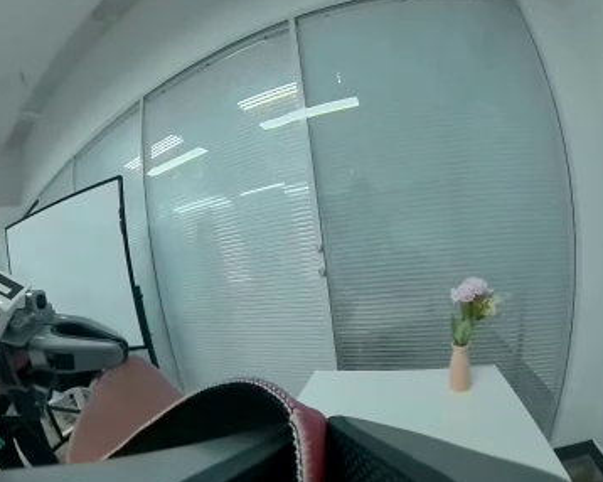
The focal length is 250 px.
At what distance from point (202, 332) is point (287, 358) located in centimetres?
54.9

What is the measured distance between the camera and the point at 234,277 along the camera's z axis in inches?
50.21

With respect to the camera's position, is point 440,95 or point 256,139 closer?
point 440,95

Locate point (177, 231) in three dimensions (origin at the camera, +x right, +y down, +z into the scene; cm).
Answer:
(-71.5, -7.0, 143.2)

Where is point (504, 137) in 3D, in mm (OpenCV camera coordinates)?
(784, -454, 825)

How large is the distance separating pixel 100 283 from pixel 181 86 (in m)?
1.239

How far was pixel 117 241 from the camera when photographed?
119.5 cm

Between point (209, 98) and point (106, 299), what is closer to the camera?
point (106, 299)

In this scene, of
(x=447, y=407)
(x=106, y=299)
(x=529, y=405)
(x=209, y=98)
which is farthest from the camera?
(x=209, y=98)

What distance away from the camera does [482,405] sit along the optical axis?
0.430 metres

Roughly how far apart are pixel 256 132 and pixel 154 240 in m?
0.908

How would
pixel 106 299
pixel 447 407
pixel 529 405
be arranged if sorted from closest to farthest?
pixel 447 407
pixel 529 405
pixel 106 299

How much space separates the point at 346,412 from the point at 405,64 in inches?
52.31

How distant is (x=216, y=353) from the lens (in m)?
1.335

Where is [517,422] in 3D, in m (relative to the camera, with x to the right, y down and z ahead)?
(0.464, 0.369, 0.337)

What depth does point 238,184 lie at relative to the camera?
1272mm

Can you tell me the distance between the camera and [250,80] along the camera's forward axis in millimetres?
1267

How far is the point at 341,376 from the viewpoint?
28.87 inches

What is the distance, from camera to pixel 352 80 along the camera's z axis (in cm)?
106.5

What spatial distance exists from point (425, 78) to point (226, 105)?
38.26 inches

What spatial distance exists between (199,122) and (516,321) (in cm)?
183.9

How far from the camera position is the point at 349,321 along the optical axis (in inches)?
41.42

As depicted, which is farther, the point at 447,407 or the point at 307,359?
the point at 307,359
